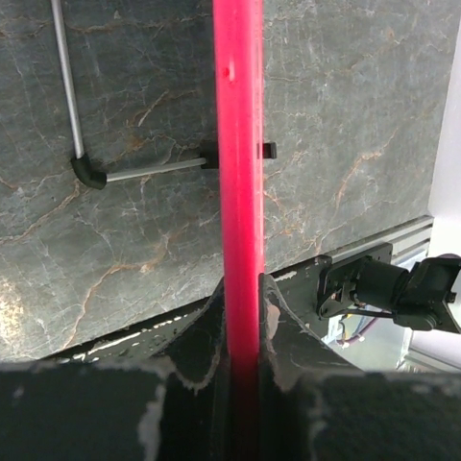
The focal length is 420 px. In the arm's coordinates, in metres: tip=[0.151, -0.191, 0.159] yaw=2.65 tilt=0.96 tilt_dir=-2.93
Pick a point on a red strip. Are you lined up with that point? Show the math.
Red strip: pixel (239, 173)
Spot straight below the gripper: (56, 208)
Offset right in the picture ≈ -0.051 m, ignoring height (the point only appears right of the landing spot because of the viewpoint)
Offset up in the picture ≈ 0.052 m
Picture right, in the arm's axes = (cos(yaw), sin(yaw)) = (cos(2.65), sin(2.65)) = (-0.882, 0.472)
Picture up, in the arm's axes = (-sin(yaw), cos(yaw)) = (-0.472, -0.882)
Move = offset right * picture right + offset up * picture up = -0.051 * (-0.882, 0.472) + 0.052 * (-0.472, -0.882) = (0.020, -0.070) m
Goal = tip + move = (0.151, -0.191) + (0.020, -0.070) = (0.171, -0.261) m
Length of the move = sqrt(0.020^2 + (-0.070)^2) = 0.073 m
Lined up (within 0.02 m)? 0.073 >= 0.02, so no
